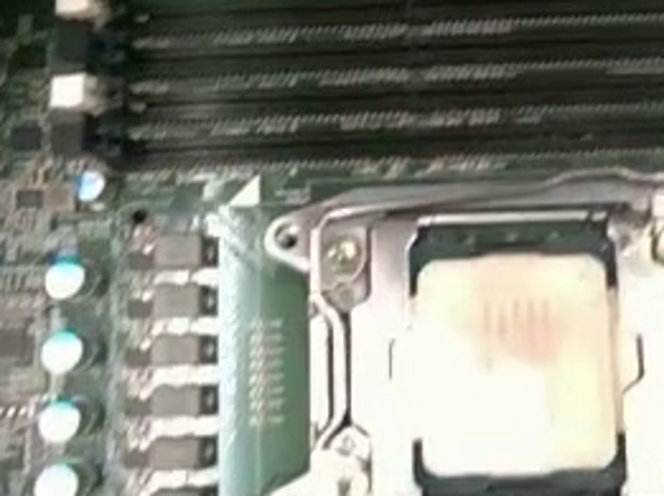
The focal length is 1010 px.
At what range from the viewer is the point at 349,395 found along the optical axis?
0.693 ft

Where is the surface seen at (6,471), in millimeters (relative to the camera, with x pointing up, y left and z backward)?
(-46, 67, -226)

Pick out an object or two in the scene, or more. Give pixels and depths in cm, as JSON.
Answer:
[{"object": "socket", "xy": [522, 359], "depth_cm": 20.4}]

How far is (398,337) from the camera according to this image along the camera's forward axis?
0.687 ft

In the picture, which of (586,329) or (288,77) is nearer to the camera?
(586,329)

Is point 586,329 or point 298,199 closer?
point 586,329

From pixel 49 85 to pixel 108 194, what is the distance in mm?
31

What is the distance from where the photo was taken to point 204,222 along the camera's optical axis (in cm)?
22.6

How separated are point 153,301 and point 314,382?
38mm

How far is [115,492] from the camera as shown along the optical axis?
0.221 metres

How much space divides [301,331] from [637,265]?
7.2cm

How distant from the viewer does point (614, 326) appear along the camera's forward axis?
20.3 cm

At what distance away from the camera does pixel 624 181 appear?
21.0cm

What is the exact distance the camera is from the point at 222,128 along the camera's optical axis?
227 millimetres

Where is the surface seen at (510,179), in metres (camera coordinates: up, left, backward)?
(0.015, -0.039, -0.215)

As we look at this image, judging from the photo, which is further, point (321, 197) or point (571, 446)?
point (321, 197)

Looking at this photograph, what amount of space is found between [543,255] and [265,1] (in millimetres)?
85

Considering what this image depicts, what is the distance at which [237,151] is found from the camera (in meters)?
0.226
